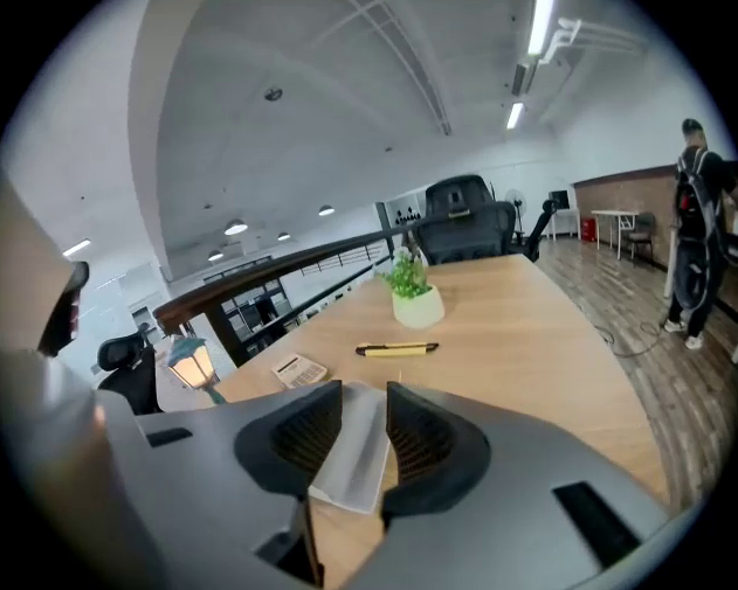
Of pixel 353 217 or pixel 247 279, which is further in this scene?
pixel 353 217

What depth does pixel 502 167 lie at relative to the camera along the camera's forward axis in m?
3.329

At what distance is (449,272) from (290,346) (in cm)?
65.2

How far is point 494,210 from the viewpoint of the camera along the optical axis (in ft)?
2.139

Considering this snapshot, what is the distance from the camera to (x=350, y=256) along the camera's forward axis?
643.6cm

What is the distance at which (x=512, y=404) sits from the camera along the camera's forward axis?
5.97 inches

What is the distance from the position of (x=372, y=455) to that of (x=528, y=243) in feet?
8.240

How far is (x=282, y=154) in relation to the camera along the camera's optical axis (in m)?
2.987

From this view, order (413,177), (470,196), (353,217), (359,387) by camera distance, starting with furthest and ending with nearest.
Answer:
1. (353,217)
2. (413,177)
3. (470,196)
4. (359,387)

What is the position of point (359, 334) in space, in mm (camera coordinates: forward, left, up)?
(439, 24, -101)

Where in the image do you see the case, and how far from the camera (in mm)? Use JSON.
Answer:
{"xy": [353, 450], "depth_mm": 163}

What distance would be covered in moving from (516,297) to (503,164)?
542.3cm

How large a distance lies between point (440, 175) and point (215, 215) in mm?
6359

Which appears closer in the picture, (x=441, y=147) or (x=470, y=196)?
(x=470, y=196)

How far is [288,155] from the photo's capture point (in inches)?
122.41

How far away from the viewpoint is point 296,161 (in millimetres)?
3437

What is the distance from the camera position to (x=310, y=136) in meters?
2.782

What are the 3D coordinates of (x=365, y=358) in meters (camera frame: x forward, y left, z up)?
(0.340, 0.007, -0.126)
